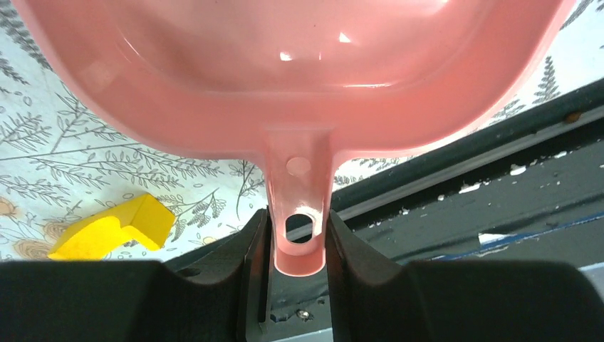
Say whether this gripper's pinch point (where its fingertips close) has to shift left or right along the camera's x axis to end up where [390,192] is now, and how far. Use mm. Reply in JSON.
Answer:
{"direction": "right", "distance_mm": 54}

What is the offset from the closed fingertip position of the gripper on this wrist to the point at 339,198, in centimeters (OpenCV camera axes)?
(2.4, -0.4, 3.5)

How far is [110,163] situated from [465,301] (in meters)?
0.188

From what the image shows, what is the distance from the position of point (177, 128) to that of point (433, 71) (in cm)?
9.6

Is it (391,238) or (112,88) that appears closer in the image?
(112,88)

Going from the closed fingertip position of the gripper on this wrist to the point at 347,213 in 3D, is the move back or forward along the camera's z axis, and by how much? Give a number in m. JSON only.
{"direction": "forward", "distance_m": 0.045}

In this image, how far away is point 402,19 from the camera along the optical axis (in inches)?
4.20

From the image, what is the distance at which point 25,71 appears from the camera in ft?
0.444

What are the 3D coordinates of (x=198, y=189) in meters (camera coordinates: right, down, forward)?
(-0.062, 0.009, 0.181)

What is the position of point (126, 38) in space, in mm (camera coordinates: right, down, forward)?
(-61, -47, 105)

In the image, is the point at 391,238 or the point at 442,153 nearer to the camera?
the point at 442,153

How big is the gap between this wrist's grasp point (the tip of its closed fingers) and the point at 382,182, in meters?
0.056

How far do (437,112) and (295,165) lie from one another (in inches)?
2.14

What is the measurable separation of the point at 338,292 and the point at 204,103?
84 millimetres

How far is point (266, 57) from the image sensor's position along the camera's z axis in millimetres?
115

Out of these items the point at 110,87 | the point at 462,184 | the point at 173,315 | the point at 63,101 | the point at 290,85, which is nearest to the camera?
the point at 173,315

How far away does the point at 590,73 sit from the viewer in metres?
0.129

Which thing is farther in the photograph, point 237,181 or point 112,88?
point 237,181

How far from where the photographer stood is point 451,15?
104mm

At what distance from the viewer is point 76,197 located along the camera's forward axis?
0.619ft

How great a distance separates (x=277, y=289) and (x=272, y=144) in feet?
0.580

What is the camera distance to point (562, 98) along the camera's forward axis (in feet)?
0.458

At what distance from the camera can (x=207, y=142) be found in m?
0.108

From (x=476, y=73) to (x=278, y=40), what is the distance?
0.227 ft

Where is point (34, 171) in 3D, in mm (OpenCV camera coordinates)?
(-156, -2, 176)

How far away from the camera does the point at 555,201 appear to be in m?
0.178

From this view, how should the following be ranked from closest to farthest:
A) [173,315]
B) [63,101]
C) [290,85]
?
[173,315]
[290,85]
[63,101]
